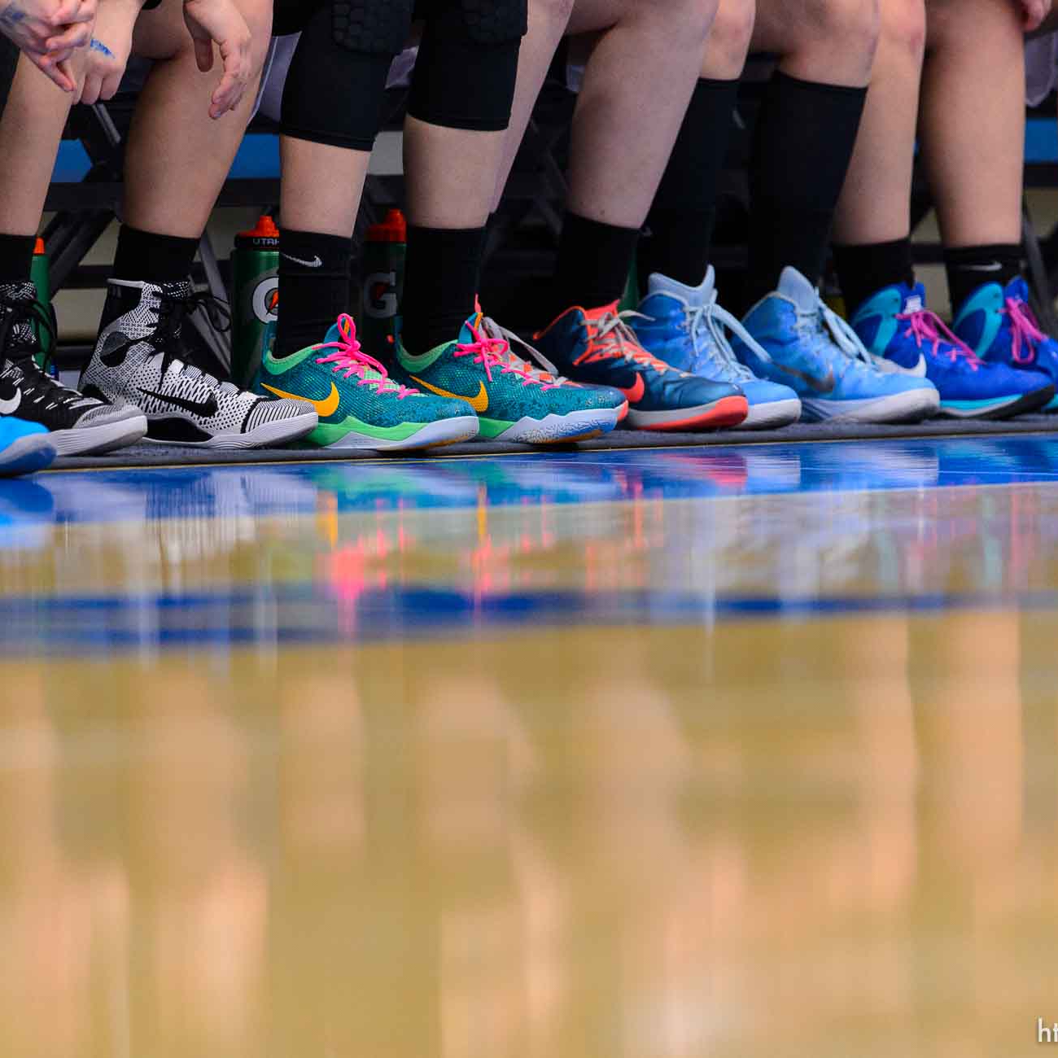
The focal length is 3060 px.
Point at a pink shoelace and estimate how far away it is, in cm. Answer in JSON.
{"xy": [498, 356], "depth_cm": 374.6}
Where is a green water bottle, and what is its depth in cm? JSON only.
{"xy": [253, 296], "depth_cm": 387.5}
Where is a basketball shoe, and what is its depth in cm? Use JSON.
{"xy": [175, 382], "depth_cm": 358.2}
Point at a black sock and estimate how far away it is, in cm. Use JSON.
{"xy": [797, 177], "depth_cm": 408.8}
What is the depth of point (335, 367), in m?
3.612
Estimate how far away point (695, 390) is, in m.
3.828
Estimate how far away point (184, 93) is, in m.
3.593
